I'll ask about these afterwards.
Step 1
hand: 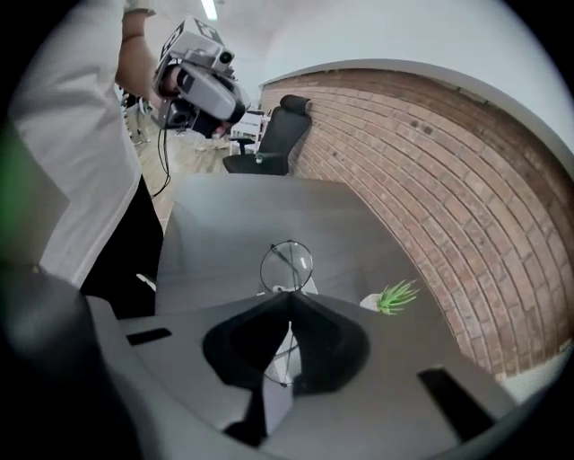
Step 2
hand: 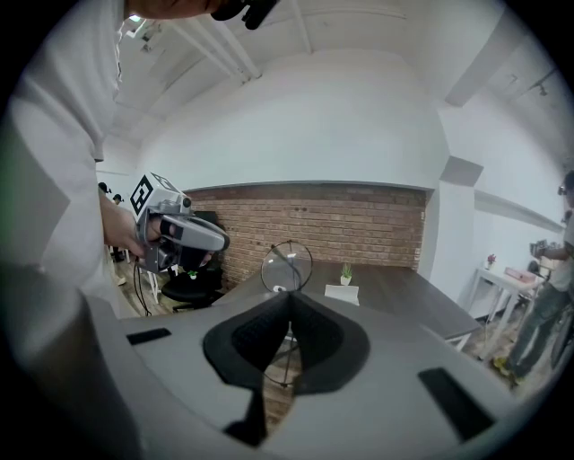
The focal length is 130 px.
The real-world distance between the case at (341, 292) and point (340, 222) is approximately 61.8 centimeters.
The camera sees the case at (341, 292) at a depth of 61.0 centimeters.
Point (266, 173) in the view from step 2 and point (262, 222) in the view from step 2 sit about 46.8 centimeters from each other.
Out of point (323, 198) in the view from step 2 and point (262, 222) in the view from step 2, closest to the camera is point (323, 198) in the view from step 2.
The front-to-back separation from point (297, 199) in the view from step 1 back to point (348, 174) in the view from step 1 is 26.9 centimeters.
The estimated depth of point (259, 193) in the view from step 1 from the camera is 45.2 centimeters.
